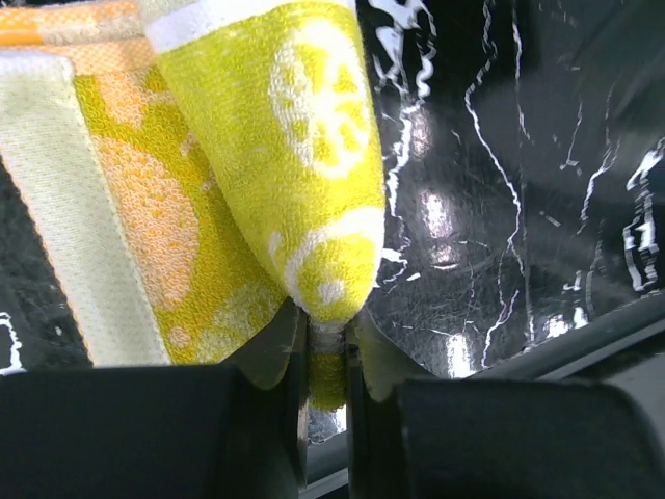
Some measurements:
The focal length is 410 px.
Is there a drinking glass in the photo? No, there isn't.
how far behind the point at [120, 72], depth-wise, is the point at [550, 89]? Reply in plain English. 55 mm, approximately.
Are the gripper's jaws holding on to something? Yes, they are.
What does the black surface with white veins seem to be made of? Marble or a marble-look material
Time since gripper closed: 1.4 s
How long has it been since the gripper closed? It has been 1.4 seconds since the gripper closed.
